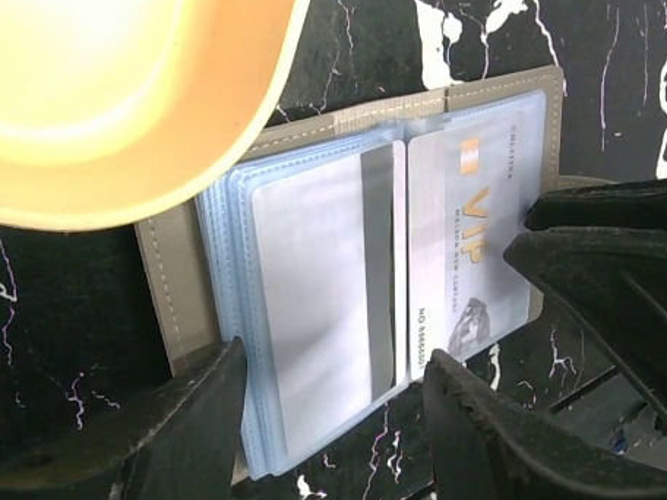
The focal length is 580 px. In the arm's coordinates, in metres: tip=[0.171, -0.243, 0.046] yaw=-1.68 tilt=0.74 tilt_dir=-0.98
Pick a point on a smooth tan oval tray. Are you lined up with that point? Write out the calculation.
Smooth tan oval tray: at (75, 79)
Where the gripper would land if it went straight down: (299, 336)
Error right in the image ~ -0.046 m
Error up in the image ~ 0.069 m
Image right, in the arm's axes = (cos(yaw), sin(yaw)) = (cos(-1.68), sin(-1.68)) = (-0.109, -0.994)
Image up, in the arm's axes = (-sin(yaw), cos(yaw)) = (0.994, -0.109)
Move = error right * image right + error up * image up = -0.046 * (-0.109, -0.994) + 0.069 * (0.994, -0.109) = (0.074, 0.038) m
New position = tip + move = (0.171, -0.243) + (0.074, 0.038) = (0.245, -0.205) m
Length of the move = sqrt(0.074**2 + 0.038**2) = 0.083 m
Lined up (within 0.02 m)? 0.083 >= 0.02, so no
